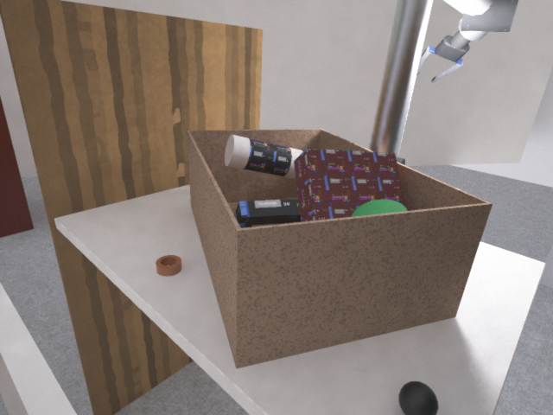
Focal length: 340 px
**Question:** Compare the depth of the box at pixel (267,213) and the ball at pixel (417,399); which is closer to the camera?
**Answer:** The ball.

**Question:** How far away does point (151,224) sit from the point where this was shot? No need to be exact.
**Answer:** ~883 mm.

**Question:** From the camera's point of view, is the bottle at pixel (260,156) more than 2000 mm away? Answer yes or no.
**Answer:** No.

